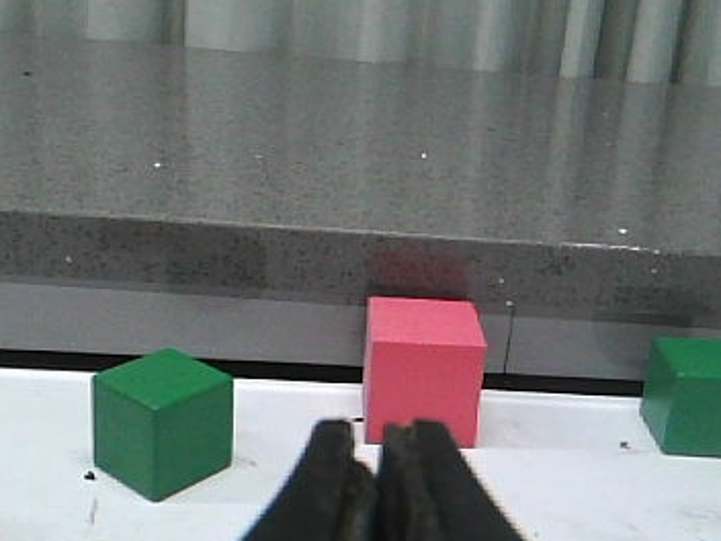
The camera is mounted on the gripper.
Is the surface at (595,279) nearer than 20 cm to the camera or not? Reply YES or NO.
NO.
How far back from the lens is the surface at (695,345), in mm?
Roughly 559 mm.
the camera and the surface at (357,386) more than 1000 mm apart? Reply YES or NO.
NO.
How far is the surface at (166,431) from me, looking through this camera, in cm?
Roughly 45.9 cm.
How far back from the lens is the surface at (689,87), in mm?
Roughly 1144 mm.
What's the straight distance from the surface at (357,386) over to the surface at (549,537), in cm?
Roughly 16.6 cm.
